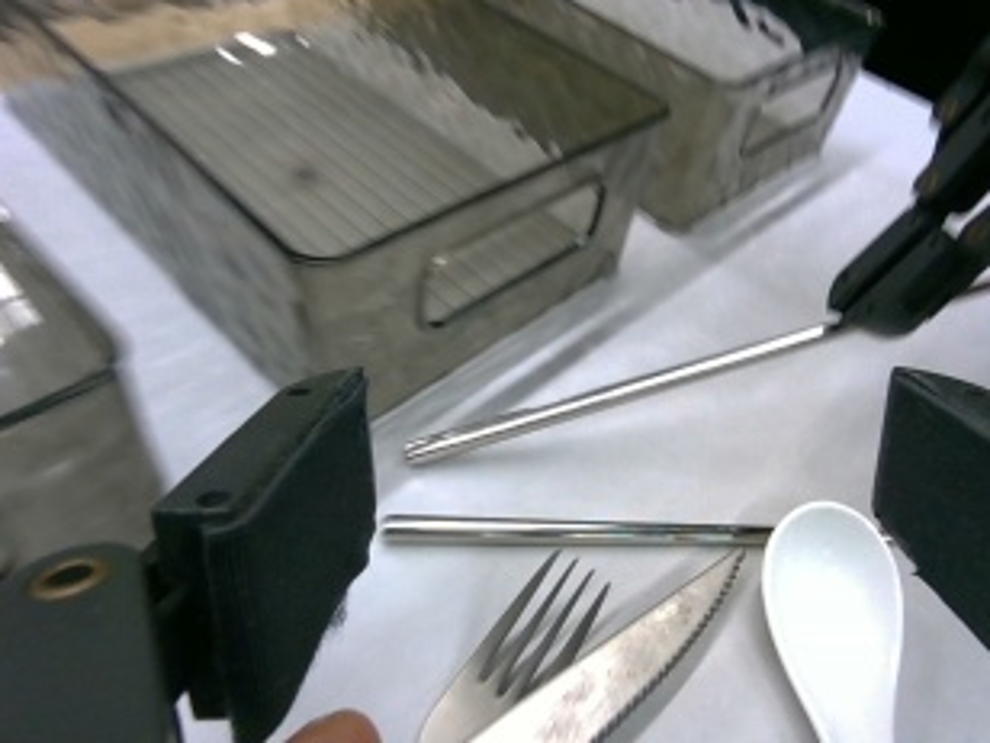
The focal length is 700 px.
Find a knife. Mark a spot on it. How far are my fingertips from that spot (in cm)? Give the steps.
Where the fingertips would meet: pixel (632, 397), depth ≈ 11.2 cm
Knife: pixel (580, 702), depth ≈ 16.8 cm
Ahead = object depth − fingertip depth = 16.8 − 11.2 = 5.6 cm
Right of the fingertips ≈ -0.7 cm
Down from the fingertips ≈ 7.8 cm
Straight-line distance = √(ahead² + right² + down²) = √(5.6² + (-0.7)² + 7.8²) = 9.6 cm
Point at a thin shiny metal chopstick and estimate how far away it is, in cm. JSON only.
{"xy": [419, 529], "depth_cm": 20.5}
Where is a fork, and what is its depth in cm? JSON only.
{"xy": [499, 677], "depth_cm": 18.3}
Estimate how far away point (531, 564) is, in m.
0.21
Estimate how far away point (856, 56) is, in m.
0.36
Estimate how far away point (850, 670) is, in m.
0.19
